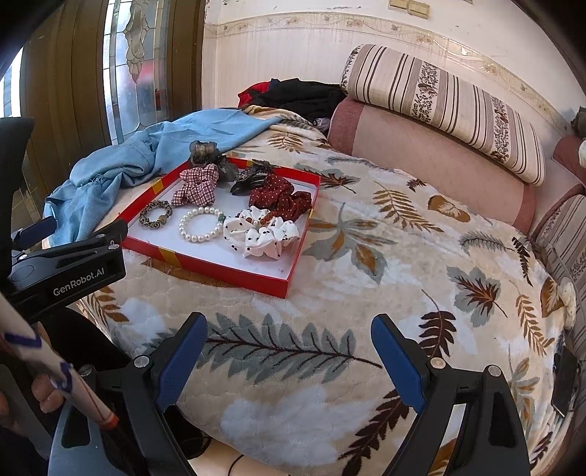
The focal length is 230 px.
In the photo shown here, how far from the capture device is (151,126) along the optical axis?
63.2 centimetres

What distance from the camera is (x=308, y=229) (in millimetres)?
332

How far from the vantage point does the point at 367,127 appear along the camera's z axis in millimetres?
597

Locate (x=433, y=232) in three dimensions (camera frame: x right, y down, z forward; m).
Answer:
(0.278, -0.040, 0.369)

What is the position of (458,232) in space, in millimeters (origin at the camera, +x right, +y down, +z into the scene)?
(371, -45, 390)

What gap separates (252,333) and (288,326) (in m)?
0.035

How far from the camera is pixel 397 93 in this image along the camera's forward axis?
46.8 cm

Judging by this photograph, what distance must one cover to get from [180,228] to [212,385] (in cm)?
20.3

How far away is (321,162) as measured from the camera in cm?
52.6

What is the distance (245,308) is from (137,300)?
0.130 metres

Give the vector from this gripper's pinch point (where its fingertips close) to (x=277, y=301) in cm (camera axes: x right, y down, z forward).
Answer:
(-1.3, 1.4, 10.3)

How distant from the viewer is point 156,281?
0.751 ft

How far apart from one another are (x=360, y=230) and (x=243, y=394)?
28.8cm

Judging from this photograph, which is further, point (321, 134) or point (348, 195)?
point (321, 134)

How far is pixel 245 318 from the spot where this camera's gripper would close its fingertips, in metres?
0.099

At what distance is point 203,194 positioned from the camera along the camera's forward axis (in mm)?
304

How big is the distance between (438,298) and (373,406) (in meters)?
0.183

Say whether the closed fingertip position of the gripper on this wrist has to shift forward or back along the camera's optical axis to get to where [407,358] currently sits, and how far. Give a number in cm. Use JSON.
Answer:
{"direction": "back", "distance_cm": 5.5}

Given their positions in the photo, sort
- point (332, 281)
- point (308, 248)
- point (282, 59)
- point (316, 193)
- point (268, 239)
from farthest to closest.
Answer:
1. point (282, 59)
2. point (316, 193)
3. point (308, 248)
4. point (332, 281)
5. point (268, 239)

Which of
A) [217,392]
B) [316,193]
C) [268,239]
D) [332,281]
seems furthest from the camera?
[316,193]

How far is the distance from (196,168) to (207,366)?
287 mm

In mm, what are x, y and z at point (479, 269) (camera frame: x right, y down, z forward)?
(364, 31, 315)

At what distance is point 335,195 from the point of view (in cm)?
40.6

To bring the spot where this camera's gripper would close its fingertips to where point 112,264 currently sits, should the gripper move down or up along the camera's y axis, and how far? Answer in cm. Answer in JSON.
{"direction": "up", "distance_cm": 3.0}

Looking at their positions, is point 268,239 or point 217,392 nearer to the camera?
point 217,392

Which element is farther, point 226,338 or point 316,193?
point 316,193

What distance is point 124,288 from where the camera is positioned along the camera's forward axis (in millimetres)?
219
